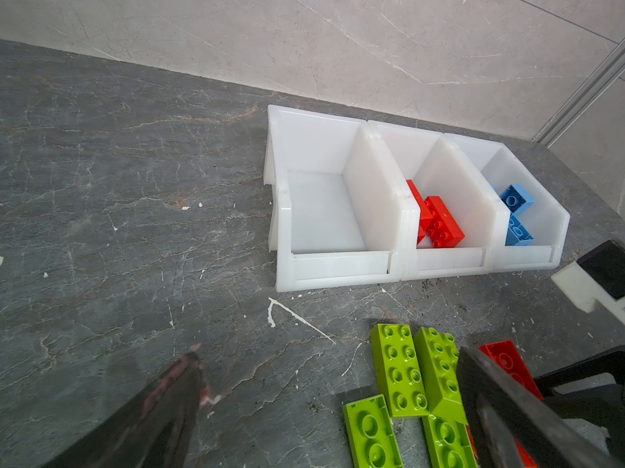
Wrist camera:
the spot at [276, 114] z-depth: 10.8 inches
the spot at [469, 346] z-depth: 10.1 inches
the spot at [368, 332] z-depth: 9.6 inches
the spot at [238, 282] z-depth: 9.7 inches
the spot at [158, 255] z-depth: 9.6 inches
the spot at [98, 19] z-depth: 15.3 inches
